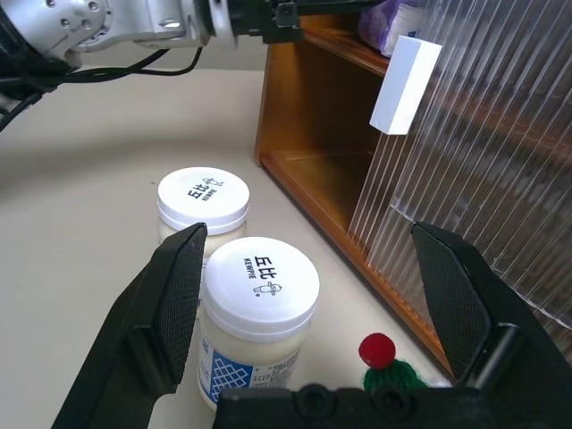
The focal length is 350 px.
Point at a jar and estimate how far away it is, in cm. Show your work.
Location: (197, 194)
Opposite edges: (159, 218), (246, 218)
Size in pixels = 246 − 159 = 87 px
Real size ≈ 4.8 cm
Distance from the camera = focal length × real size ÷ size in pixels = 350 × 4.8 ÷ 87 = 19.3 cm
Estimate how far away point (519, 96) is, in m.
0.172
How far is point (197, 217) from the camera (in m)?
0.185
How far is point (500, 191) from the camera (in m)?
0.187
